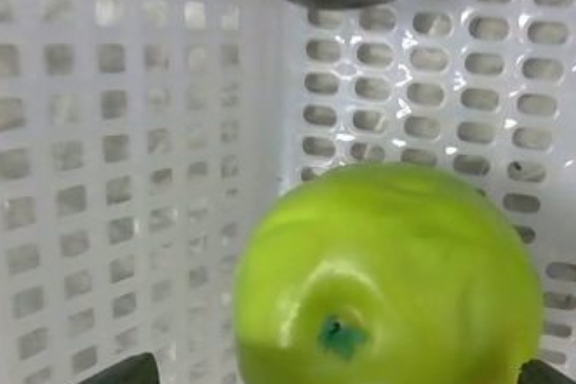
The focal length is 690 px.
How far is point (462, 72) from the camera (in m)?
0.192
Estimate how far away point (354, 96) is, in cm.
20.3
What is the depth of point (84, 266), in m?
0.163
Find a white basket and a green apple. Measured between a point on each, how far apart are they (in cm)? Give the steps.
White basket: at (101, 103), depth ≈ 15.6 cm
Green apple: at (390, 306), depth ≈ 14.6 cm
Gap in the image plane ≈ 8.0 cm
Depth gap = 15.6 - 14.6 = 1.0 cm
Straight-line distance = √(gap in the image plane² + depth gap²) = √(8.0² + 1.0²) = 8.1 cm
